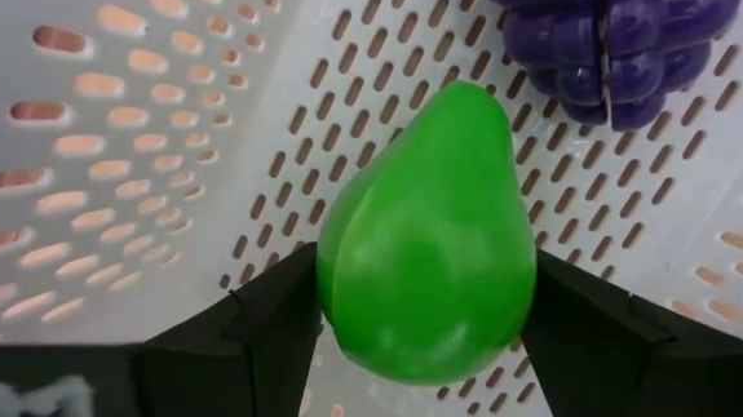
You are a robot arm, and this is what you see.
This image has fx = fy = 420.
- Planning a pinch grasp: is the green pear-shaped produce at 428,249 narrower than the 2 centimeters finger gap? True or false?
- False
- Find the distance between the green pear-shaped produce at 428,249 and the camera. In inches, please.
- About 2.9 inches.
